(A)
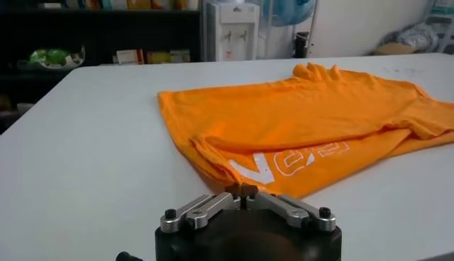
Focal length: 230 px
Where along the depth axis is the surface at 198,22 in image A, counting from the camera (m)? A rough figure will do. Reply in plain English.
The surface at 198,22 in image A sits 1.67 metres from the camera.
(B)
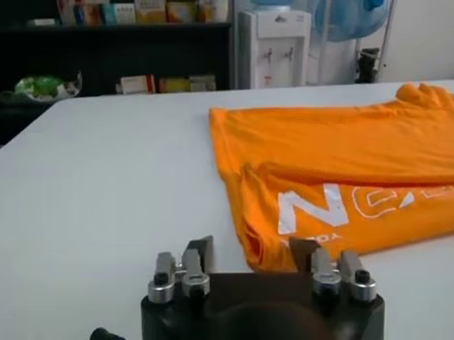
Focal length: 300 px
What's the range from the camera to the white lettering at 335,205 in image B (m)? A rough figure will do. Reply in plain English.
The white lettering at 335,205 in image B appears at a camera distance of 0.27 metres.
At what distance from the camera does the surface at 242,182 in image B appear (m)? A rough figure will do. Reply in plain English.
The distance from the camera to the surface at 242,182 in image B is 0.29 metres.
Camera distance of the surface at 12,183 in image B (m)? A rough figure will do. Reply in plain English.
The surface at 12,183 in image B sits 0.33 metres from the camera.
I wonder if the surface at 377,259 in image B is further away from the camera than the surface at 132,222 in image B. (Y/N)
N
